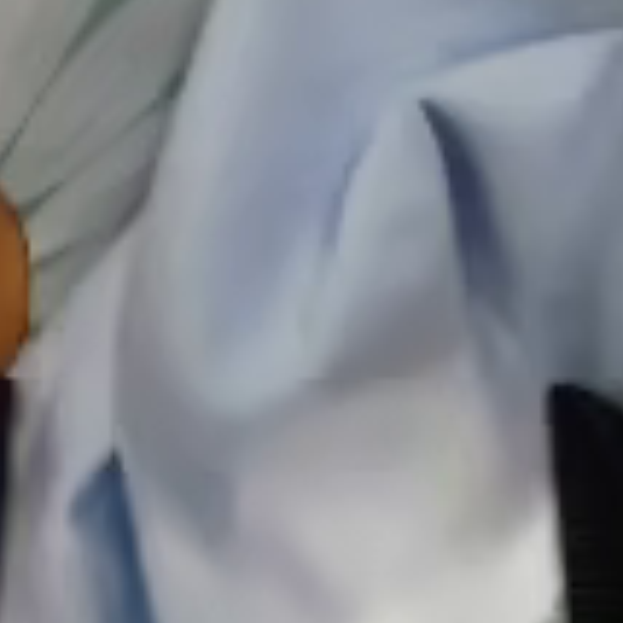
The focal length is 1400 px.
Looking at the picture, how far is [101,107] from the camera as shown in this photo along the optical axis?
0.588ft

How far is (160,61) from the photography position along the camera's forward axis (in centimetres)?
18.3

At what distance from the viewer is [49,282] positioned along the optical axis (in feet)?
0.604

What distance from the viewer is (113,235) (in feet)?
0.619

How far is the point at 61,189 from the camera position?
17.9cm

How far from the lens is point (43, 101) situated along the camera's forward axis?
17.3 cm

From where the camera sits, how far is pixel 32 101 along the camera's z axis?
0.564 feet

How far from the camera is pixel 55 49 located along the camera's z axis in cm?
17.1

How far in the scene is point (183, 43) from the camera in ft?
0.606
